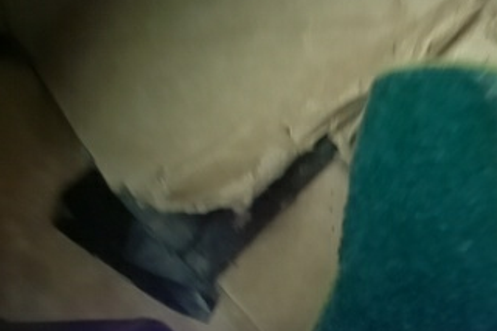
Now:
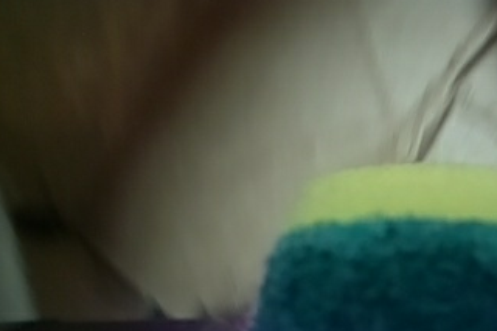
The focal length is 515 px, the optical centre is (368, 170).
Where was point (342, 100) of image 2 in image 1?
out of view
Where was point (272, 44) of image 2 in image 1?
out of view
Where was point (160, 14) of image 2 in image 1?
out of view
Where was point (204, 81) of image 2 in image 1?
out of view
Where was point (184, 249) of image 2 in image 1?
[135, 115]
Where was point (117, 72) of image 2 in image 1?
out of view
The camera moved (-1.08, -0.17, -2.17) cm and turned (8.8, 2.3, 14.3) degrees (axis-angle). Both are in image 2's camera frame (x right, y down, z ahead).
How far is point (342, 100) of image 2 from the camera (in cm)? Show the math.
In image 1: out of view, so can't triangulate
Depth by eye ≈ 15.1 cm
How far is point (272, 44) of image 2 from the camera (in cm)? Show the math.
In image 1: out of view, so can't triangulate
Depth by eye ≈ 15.7 cm
